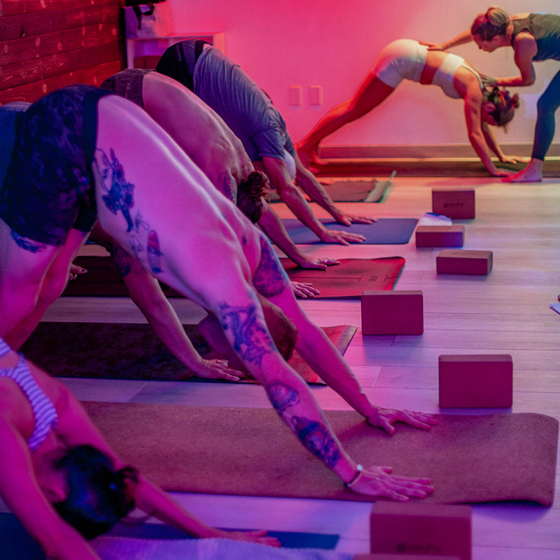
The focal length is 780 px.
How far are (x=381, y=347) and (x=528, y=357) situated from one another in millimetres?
557

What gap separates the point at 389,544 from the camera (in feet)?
5.65

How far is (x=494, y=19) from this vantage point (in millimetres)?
6047

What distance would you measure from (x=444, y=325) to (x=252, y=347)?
5.36ft

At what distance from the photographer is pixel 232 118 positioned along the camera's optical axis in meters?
4.05

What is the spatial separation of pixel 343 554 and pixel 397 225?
3.61 m

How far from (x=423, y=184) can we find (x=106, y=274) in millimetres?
3135

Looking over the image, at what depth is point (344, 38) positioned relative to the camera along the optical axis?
7523 mm

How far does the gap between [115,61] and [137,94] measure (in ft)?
15.5

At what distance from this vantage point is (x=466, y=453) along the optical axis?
2.21m

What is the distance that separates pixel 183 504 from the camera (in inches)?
81.8

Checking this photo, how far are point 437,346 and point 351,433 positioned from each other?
2.71 feet

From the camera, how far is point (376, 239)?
486 cm

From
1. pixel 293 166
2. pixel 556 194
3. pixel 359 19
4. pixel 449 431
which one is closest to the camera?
pixel 449 431

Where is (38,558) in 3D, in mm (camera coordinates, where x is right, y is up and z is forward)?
(-571, -659, 1844)

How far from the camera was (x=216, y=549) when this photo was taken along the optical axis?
1748mm

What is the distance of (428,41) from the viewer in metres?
7.39

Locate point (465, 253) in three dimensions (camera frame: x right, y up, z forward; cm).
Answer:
(97, 14, 409)

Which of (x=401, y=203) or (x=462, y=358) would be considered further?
(x=401, y=203)

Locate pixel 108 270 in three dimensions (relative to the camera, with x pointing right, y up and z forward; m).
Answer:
(-0.99, 0.05, 4.50)

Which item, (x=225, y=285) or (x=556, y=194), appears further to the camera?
(x=556, y=194)

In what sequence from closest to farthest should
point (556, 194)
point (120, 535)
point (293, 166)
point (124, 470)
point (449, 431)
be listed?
point (124, 470), point (120, 535), point (449, 431), point (293, 166), point (556, 194)
